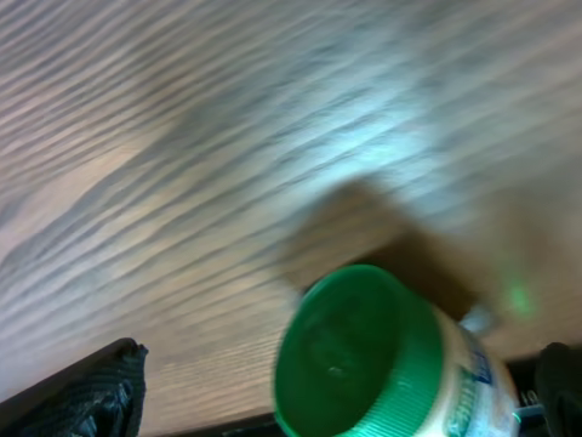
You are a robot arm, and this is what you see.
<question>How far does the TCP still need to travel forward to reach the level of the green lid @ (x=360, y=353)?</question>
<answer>0.030 metres</answer>
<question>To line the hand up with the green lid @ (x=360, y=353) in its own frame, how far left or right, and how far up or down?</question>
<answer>right: 0.003 metres / down: 0.026 metres</answer>
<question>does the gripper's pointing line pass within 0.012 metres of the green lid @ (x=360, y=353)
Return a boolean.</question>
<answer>false</answer>
